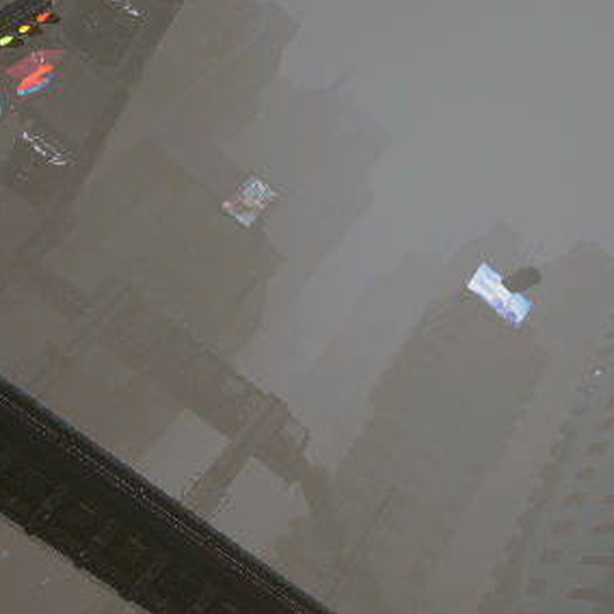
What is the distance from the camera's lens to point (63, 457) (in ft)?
54.8

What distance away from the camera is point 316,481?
6809cm

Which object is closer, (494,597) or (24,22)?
(24,22)

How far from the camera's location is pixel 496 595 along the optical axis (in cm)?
6478

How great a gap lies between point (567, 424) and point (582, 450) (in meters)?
6.72

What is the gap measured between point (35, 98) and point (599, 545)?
5702 centimetres

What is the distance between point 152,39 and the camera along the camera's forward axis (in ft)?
161

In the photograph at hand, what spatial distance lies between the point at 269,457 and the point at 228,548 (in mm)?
50778

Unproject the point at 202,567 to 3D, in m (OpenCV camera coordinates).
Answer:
(-2.18, 5.98, 16.93)

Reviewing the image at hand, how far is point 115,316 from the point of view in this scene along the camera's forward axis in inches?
2536

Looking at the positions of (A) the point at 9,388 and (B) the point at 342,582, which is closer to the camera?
(A) the point at 9,388

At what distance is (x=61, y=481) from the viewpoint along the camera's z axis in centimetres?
1709

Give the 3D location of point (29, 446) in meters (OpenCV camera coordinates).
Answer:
(-5.77, 3.01, 16.72)

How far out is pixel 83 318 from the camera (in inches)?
2505

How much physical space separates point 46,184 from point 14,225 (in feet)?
26.3

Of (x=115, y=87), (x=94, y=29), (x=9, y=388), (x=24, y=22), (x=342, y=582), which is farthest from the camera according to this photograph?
(x=342, y=582)

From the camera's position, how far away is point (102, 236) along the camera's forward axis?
84.4 meters

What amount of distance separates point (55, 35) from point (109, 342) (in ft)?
91.7

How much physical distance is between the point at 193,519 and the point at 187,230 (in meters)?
68.6

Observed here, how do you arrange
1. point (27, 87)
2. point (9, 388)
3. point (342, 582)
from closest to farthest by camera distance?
point (9, 388), point (342, 582), point (27, 87)

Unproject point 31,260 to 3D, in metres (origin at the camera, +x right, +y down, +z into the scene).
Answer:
(-20.62, -3.78, 59.67)

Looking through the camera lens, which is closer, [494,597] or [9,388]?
[9,388]

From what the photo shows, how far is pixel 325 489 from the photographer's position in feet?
221
